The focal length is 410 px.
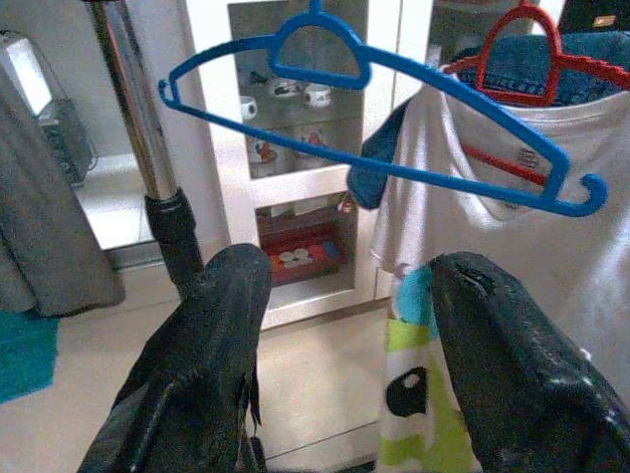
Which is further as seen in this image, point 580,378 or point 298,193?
point 298,193

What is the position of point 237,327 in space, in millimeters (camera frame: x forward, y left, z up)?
(75, 14, -17)

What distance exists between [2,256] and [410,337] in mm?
990

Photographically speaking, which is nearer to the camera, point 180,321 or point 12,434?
point 180,321

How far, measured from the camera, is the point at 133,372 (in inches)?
2.58

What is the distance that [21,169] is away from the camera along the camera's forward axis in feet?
2.925

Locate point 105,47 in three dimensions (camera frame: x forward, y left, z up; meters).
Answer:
(0.217, 0.113, 0.102)

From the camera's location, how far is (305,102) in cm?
88.4

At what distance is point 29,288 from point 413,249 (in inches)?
41.60

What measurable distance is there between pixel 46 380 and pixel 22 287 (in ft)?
0.813

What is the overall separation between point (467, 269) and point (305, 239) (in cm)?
106.3

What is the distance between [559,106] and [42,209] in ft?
3.460

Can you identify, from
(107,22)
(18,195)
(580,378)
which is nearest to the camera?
(580,378)

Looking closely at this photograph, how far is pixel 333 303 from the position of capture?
3.672 feet

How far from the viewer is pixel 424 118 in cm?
41.1

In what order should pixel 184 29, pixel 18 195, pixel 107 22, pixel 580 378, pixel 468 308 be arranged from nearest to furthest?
1. pixel 580 378
2. pixel 468 308
3. pixel 107 22
4. pixel 184 29
5. pixel 18 195

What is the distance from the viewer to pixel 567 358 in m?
0.061

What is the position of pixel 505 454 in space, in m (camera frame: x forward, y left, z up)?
(0.067, -0.032, -0.037)

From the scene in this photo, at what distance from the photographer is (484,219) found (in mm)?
380

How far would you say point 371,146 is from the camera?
0.497 metres

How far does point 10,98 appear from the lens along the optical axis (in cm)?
83.0

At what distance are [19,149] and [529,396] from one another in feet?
3.533

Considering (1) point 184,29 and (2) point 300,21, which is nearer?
(2) point 300,21
